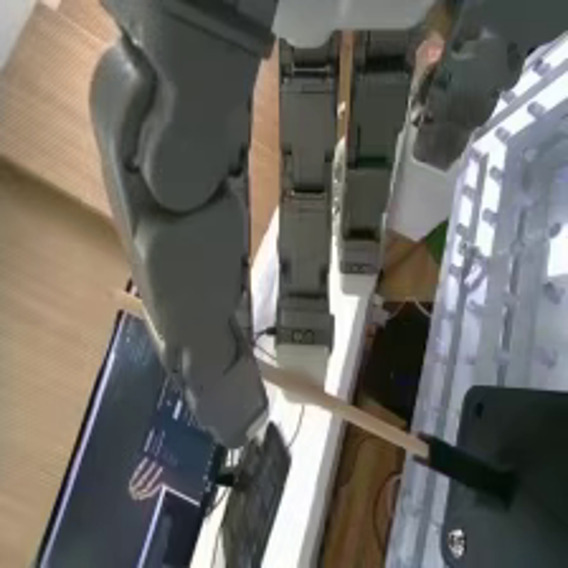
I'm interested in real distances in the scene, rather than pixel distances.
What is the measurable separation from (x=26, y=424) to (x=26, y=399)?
0.121 meters

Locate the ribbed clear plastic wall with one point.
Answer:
(465, 318)

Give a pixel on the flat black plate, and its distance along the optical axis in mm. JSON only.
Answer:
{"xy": [521, 424], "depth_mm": 161}

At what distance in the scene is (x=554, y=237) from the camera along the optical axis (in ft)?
0.698

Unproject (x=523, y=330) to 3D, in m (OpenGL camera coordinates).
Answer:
(0.148, -0.023, -0.215)

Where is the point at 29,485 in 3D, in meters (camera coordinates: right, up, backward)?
(-1.646, -0.975, -2.196)

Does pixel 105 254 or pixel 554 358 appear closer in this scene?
pixel 554 358

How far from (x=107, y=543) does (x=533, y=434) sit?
91.7 centimetres

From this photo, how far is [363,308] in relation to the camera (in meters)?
0.565

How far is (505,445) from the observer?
0.165m

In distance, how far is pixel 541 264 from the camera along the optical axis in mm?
214

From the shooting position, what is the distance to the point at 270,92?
113.66 inches

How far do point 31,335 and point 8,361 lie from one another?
0.170m

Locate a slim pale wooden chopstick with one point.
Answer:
[368, 419]

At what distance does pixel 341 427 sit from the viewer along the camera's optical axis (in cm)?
53.2

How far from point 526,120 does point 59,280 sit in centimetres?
272.8

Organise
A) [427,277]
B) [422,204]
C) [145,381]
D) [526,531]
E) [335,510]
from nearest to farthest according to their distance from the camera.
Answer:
[526,531]
[422,204]
[145,381]
[427,277]
[335,510]

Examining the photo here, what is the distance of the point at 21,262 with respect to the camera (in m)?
2.303

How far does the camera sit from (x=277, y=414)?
78.1cm

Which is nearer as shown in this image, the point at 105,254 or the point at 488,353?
the point at 488,353
